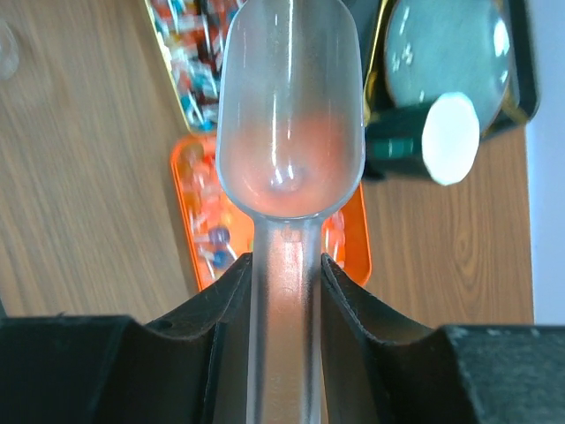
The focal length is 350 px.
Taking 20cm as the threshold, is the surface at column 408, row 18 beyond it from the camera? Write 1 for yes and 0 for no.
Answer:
1
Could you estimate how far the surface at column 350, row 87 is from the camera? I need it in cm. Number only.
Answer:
13.8
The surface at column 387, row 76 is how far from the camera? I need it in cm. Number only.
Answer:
39.8
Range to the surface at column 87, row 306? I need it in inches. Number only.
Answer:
13.1
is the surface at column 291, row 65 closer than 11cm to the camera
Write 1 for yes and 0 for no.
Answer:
0
